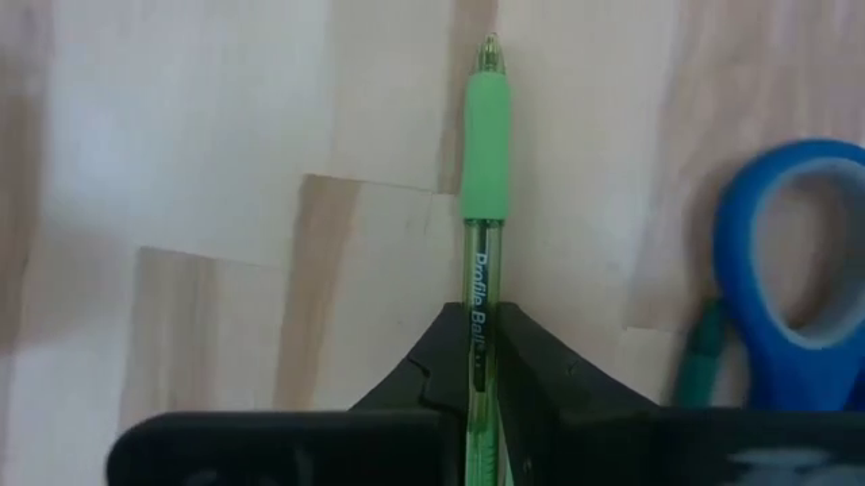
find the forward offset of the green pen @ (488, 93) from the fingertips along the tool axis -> 0.3in ahead.
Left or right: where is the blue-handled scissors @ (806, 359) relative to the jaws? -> From what I can see, right.
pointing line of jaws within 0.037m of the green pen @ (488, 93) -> No
